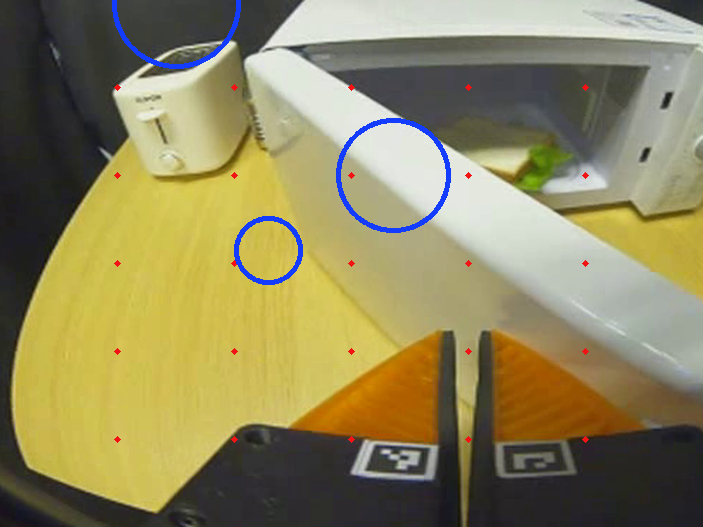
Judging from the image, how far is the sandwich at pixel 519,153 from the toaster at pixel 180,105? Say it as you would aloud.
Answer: Thirty-eight centimetres
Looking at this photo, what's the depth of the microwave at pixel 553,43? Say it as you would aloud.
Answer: Twenty-five centimetres
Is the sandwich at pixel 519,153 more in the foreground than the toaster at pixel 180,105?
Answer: Yep
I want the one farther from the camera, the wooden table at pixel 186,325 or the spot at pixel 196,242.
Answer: The spot at pixel 196,242
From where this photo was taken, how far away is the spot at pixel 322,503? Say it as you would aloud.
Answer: Seven centimetres
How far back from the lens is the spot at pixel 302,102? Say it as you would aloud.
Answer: Twenty-two centimetres
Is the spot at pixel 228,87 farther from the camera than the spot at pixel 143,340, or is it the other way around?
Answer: The spot at pixel 228,87
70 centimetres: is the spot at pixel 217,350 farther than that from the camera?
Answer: Nope
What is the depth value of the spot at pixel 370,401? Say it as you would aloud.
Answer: Eleven centimetres
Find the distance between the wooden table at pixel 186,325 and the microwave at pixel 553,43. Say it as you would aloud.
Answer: Forty-one centimetres
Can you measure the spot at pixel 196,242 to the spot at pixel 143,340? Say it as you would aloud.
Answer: Fourteen centimetres
